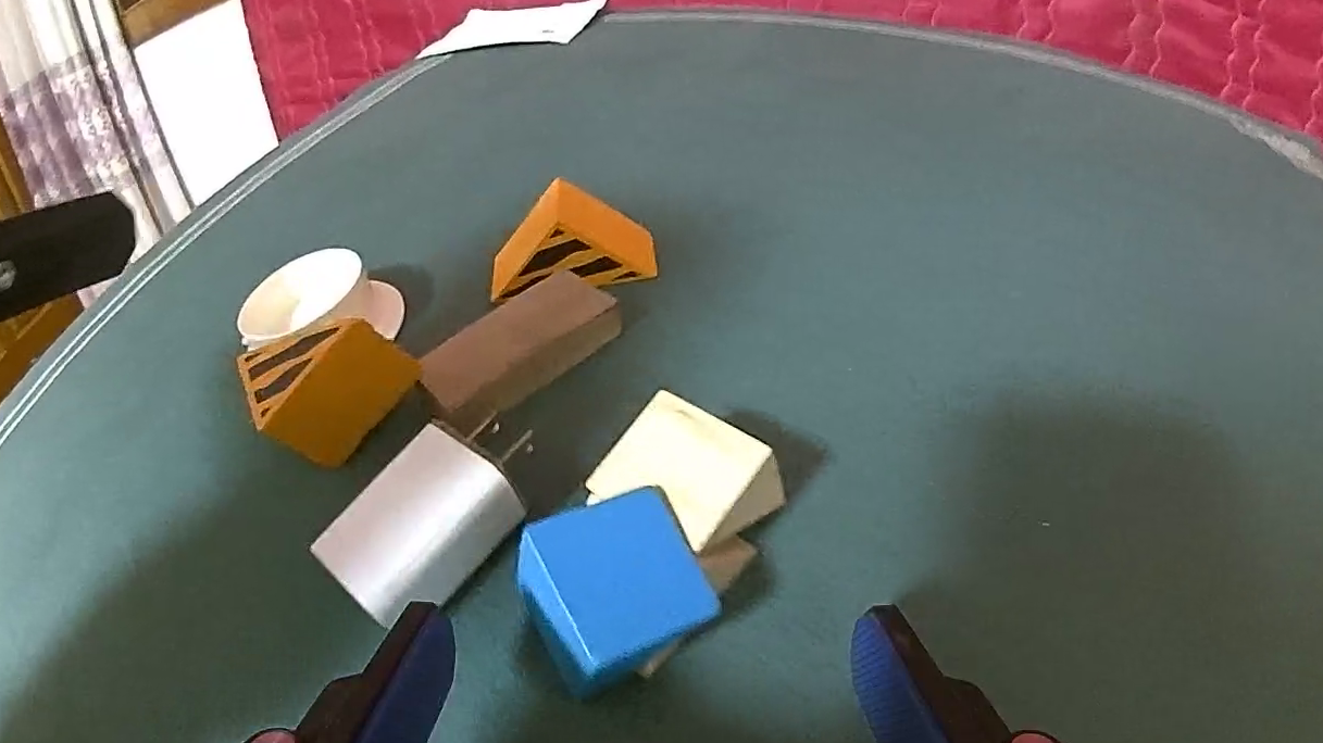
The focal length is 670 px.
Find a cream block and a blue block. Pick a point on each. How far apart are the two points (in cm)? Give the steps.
Cream block: at (690, 464), depth ≈ 13.6 cm
Blue block: at (614, 588), depth ≈ 11.8 cm
Difference across the image ≈ 2.6 cm
Depth difference = 13.6 - 11.8 = 1.8 cm
Distance = sqrt(difference across the image^2 + depth difference^2) = sqrt(2.6^2 + 1.8^2) = 3.2 cm
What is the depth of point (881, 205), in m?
0.240
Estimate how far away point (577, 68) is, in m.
0.393
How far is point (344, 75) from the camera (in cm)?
68.2
